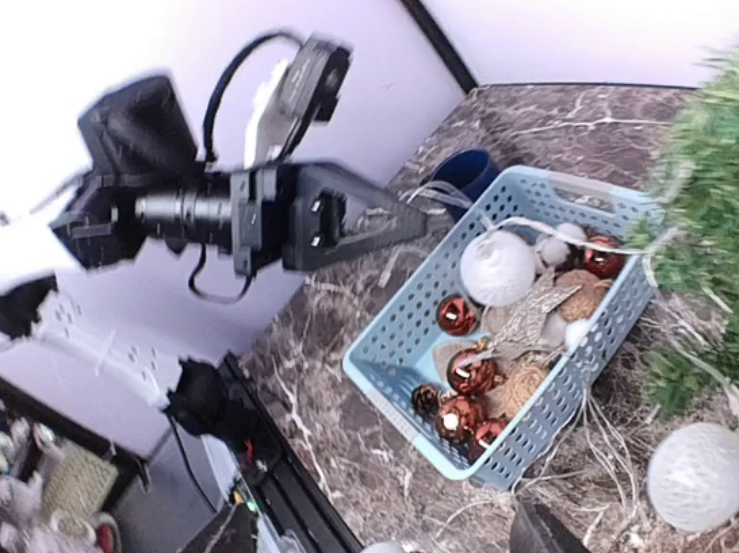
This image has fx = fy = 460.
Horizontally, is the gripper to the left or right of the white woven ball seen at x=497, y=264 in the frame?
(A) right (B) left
B

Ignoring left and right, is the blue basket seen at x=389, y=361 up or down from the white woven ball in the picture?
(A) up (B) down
B

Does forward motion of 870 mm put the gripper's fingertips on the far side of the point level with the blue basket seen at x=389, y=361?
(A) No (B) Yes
B

